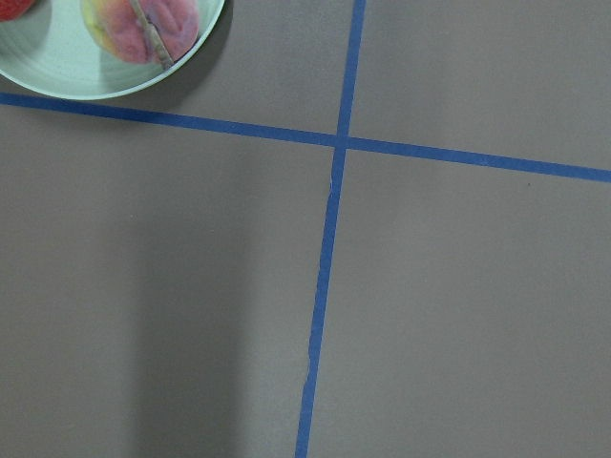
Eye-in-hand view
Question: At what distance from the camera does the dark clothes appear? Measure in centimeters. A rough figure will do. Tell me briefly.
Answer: I don't see the dark clothes anywhere in the frame.

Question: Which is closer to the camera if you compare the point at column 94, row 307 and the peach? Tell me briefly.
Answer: That would be the peach.

